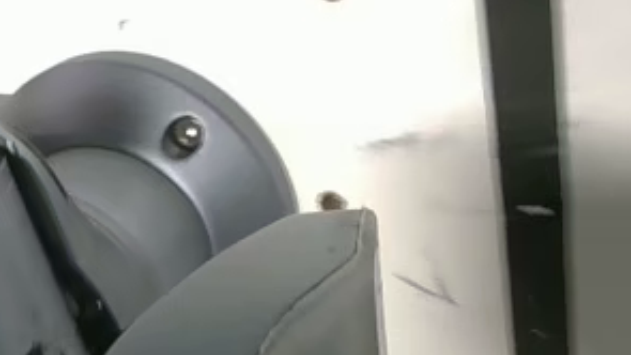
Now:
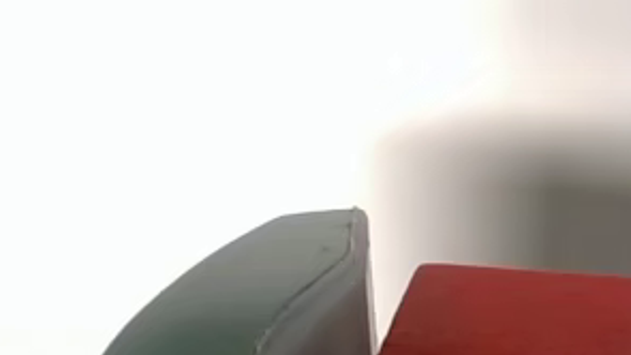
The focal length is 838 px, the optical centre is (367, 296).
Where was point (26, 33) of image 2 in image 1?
out of view
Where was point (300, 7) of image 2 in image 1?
out of view
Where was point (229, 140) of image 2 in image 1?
out of view
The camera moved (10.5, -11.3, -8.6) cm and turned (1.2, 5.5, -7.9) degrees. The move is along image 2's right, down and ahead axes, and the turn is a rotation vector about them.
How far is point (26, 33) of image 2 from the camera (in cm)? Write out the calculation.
In image 1: out of view, so can't triangulate
Depth by eye ~ 24.8 cm
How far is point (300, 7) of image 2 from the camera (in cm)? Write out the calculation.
In image 1: out of view, so can't triangulate
Depth by eye ~ 22.8 cm
